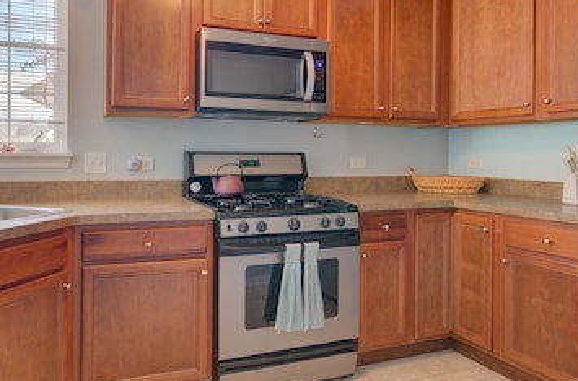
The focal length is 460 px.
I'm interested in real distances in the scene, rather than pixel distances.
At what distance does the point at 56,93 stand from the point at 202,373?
1.61 m

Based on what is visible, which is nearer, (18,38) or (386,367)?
(18,38)

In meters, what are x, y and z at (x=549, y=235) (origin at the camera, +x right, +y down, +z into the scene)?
(1.21, 0.19, 2.35)

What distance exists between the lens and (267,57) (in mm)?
2426

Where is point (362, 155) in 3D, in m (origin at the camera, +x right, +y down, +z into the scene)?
(0.49, -0.25, 3.22)

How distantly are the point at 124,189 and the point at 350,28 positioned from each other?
1.65m

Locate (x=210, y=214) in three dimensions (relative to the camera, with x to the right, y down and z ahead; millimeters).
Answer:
(-378, 106, 2146)

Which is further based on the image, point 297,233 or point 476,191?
point 476,191

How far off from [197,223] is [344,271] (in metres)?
0.81

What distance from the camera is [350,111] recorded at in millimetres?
2798

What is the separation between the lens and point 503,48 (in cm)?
279

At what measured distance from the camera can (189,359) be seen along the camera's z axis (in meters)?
2.17

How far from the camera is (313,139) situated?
9.95ft

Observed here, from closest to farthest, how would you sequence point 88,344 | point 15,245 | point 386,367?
1. point 15,245
2. point 88,344
3. point 386,367

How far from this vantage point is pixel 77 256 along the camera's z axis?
191 centimetres

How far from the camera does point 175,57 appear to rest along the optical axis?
89.8 inches

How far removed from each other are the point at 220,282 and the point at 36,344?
2.61 feet

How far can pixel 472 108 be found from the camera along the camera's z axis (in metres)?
3.00

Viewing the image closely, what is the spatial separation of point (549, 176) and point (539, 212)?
673 mm

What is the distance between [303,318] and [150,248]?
0.81 m

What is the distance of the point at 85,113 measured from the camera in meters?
2.35

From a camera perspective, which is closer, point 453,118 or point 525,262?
point 525,262

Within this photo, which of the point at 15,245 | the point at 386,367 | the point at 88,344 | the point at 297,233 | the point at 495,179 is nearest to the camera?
the point at 15,245
